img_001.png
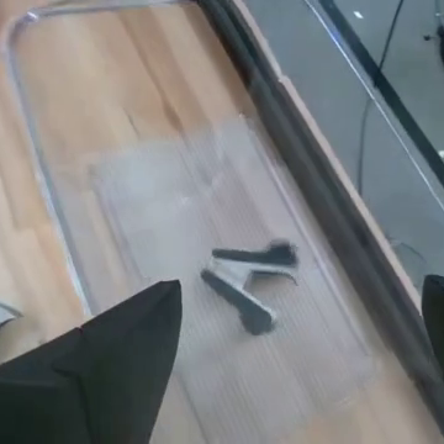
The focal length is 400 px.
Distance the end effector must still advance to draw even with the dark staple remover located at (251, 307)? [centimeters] Approximately 11.9 centimetres.
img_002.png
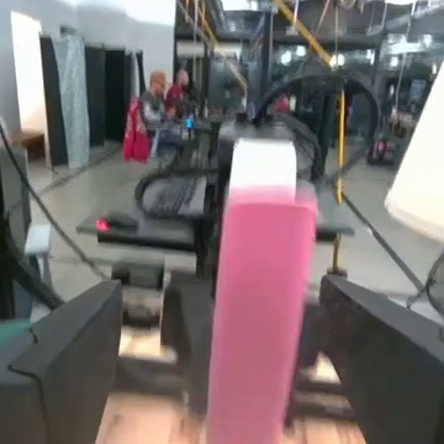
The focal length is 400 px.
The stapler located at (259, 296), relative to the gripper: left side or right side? Right.
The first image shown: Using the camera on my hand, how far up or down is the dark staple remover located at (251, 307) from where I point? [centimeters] Jog 8.1 centimetres down.
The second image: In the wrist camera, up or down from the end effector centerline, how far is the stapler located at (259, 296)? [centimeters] You need 1.0 centimetres down.
